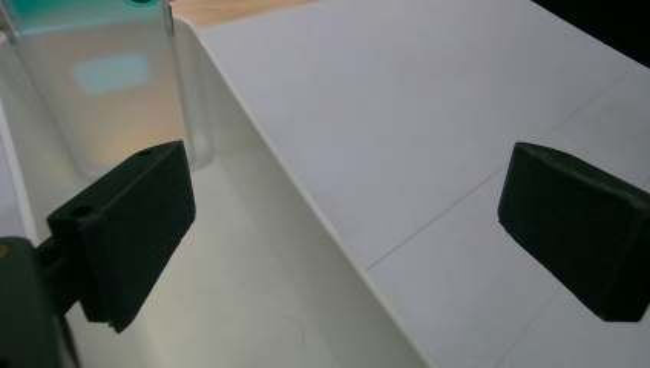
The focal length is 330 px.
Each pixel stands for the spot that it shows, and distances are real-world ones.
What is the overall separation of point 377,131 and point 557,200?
0.24 metres

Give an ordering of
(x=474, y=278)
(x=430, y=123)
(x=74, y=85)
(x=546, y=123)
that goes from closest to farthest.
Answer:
1. (x=74, y=85)
2. (x=474, y=278)
3. (x=430, y=123)
4. (x=546, y=123)

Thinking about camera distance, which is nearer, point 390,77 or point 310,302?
point 310,302

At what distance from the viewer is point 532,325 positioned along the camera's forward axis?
0.22 metres

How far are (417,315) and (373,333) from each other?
9.1 centimetres

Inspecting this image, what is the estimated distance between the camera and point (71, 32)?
17.7cm

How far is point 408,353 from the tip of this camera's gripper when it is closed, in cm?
6.9

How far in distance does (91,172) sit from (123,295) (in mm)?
202

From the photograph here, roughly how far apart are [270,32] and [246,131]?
0.777ft

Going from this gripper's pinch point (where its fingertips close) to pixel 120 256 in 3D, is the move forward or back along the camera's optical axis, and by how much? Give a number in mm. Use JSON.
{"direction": "back", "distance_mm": 43}

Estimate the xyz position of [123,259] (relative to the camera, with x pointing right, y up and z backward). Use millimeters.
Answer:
(-40, -15, -65)

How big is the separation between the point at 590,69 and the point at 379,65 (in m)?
0.30

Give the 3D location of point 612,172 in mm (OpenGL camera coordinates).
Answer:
(282, 12, -323)

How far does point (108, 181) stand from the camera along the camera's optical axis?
7.0 cm

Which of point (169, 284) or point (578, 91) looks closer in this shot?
point (169, 284)

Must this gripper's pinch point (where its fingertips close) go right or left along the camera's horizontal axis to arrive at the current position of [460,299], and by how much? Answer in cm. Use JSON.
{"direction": "right", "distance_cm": 8.7}

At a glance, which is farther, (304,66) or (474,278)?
(304,66)

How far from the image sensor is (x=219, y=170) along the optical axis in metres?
0.25

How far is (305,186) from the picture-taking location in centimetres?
25.8

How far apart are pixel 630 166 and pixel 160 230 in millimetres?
432

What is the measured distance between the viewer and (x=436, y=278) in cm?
23.1

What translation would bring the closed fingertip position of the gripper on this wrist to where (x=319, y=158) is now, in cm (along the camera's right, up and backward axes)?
(-0.9, 1.6, -16.7)

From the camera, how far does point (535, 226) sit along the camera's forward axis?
8.1cm

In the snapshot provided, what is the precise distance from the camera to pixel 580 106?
1.246 ft

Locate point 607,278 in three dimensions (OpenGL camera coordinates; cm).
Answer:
(5.6, -1.9, -6.5)

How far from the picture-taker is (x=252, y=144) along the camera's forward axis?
17.3cm

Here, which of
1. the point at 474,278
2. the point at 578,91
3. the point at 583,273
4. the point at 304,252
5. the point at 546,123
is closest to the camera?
the point at 583,273
